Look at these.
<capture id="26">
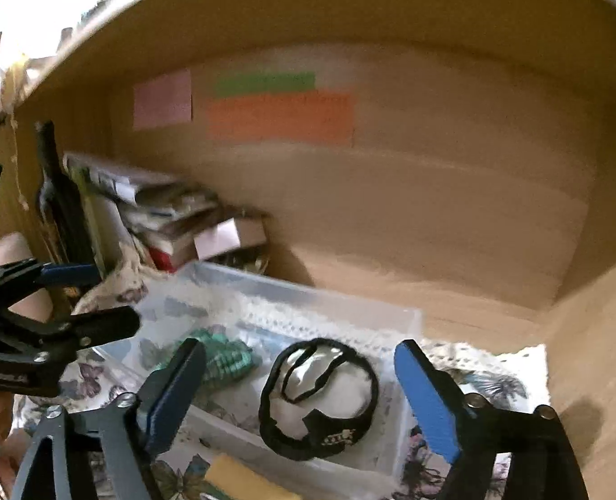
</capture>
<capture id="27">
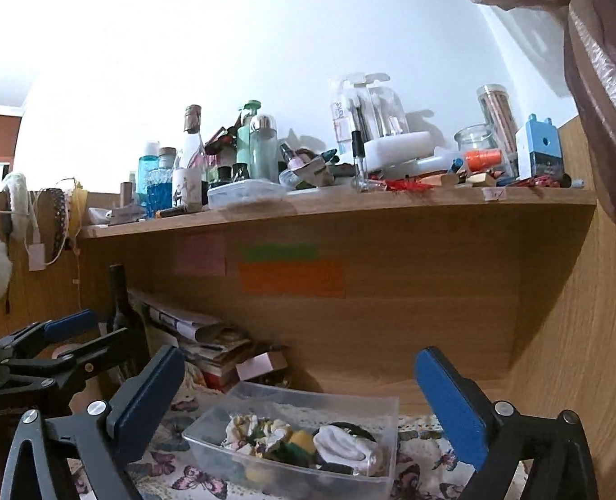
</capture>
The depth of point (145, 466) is 9.8 in.
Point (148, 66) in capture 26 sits 11.0 in from the camera.
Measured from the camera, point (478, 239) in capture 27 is 15.5 in away.
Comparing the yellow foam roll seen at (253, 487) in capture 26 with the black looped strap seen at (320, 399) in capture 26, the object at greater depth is the black looped strap.
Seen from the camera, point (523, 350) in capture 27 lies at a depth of 12.9 in.
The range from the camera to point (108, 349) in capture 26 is 10.1 in.
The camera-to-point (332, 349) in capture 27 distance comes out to 19.2 in.
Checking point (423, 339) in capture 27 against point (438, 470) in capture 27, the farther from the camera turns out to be point (423, 339) in capture 27.
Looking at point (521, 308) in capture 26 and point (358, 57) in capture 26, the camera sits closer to point (358, 57) in capture 26.
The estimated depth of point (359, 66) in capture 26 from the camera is 10.1 in.
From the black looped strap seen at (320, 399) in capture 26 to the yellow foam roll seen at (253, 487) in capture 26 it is 4.0 in.
